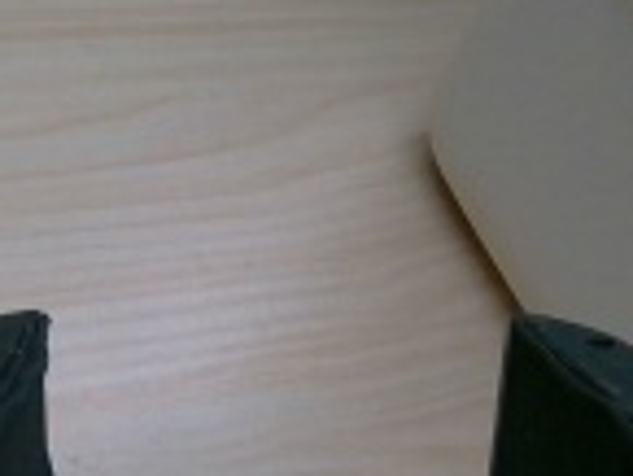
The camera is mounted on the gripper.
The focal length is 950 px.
Pixel (120, 268) sits 22.4 centimeters from the camera.
The camera sees pixel (307, 390) at a depth of 22.0 centimeters.
A straight line from pixel (377, 329) to pixel (89, 299) would be 7.2 centimeters long.
